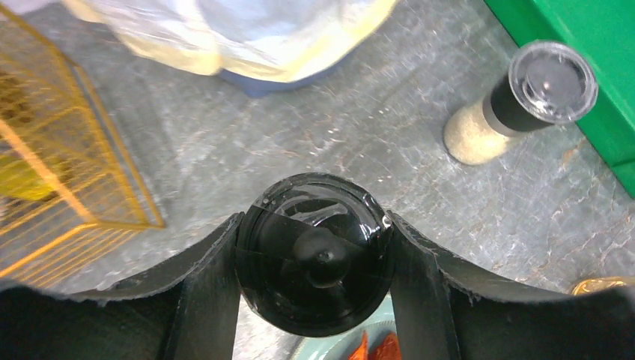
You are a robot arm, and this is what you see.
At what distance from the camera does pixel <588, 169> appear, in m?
approx. 0.350m
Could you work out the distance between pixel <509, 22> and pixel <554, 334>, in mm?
approx. 424mm
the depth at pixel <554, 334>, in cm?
approx. 4.5cm
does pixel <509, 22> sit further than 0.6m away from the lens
no
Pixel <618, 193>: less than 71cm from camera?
yes
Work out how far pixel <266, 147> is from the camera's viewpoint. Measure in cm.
approx. 34.8cm
